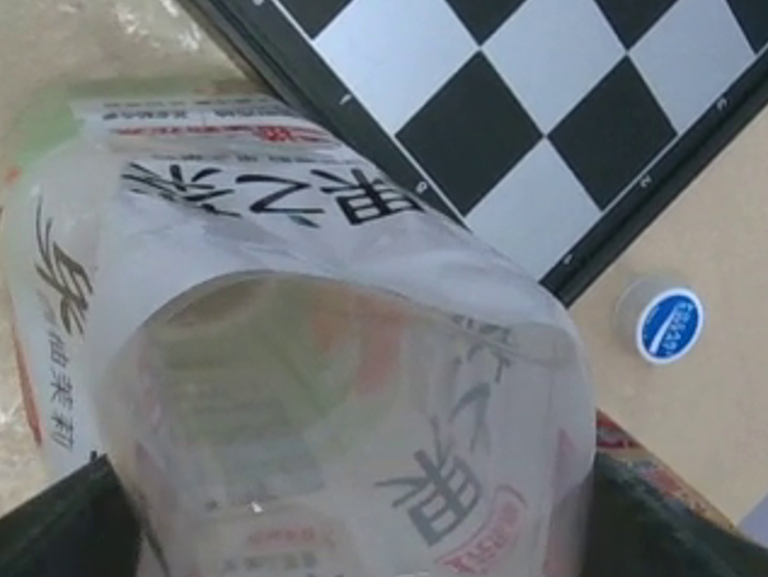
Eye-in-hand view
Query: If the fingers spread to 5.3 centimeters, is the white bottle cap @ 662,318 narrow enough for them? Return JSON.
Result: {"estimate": true}
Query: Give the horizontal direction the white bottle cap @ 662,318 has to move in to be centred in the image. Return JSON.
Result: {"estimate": "left"}
